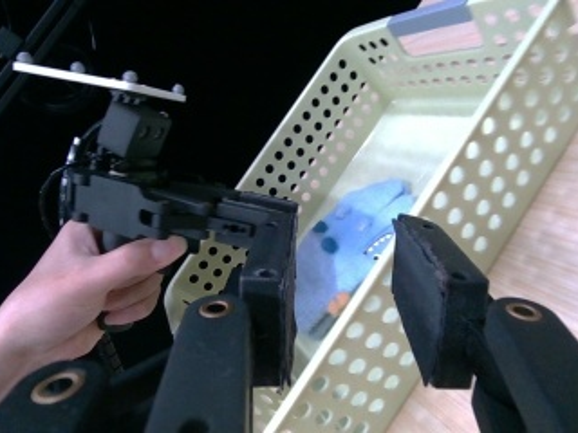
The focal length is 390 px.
From the lens, the glove at (358, 217) is about 31 cm away.
Between the basket wall at (504, 152) and the glove at (358, 217), the distance is 13 cm.
Between the spot at pixel (418, 316) and the basket wall at (504, 152), the one more in the foreground is the spot at pixel (418, 316).
Seen from the camera, the spot at pixel (497, 183) lies at a depth of 21 cm.
The estimated depth of the spot at pixel (466, 183) from the camera is 19 cm.
The spot at pixel (89, 184) has a depth from the camera of 23 cm.
The nearer to the camera, of the spot at pixel (416, 118) and the spot at pixel (100, 100), is the spot at pixel (416, 118).
